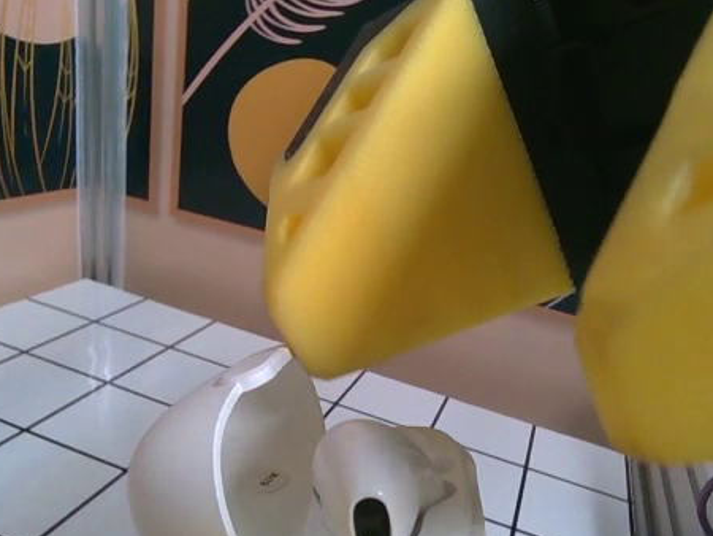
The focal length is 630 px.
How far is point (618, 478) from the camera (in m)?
0.624
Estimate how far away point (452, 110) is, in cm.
9.5
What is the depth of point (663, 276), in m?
0.041
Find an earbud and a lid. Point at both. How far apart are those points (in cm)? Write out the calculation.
Earbud: at (377, 479), depth ≈ 6.2 cm
Lid: at (219, 484), depth ≈ 6.0 cm
Gap across the image ≈ 1.5 cm
Depth gap = 6.2 - 6.0 = 0.2 cm
Total distance = √(gap across the image² + depth gap²) = √(1.5² + 0.2²) = 1.5 cm
